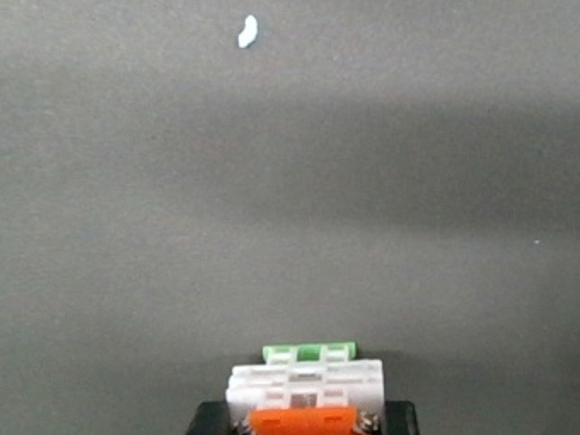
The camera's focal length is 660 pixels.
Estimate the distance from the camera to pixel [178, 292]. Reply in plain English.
The camera is separated from pixel [178, 292] by 17.2 centimetres.
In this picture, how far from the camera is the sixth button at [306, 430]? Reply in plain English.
The distance between the lens and the sixth button at [306, 430] is 14.8 centimetres.
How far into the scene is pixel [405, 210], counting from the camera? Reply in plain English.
Pixel [405, 210] is at a depth of 15.9 centimetres.
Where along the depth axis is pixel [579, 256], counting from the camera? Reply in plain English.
The picture puts pixel [579, 256] at a depth of 16.0 centimetres.
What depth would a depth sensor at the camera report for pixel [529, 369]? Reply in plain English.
In camera coordinates, pixel [529, 369] has a depth of 17.3 centimetres.
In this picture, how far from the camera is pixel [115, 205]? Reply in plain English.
In camera coordinates, pixel [115, 205] has a depth of 16.4 centimetres.
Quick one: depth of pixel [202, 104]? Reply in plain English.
Pixel [202, 104] appears at a camera distance of 15.4 centimetres.
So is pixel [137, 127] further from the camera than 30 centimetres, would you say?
no
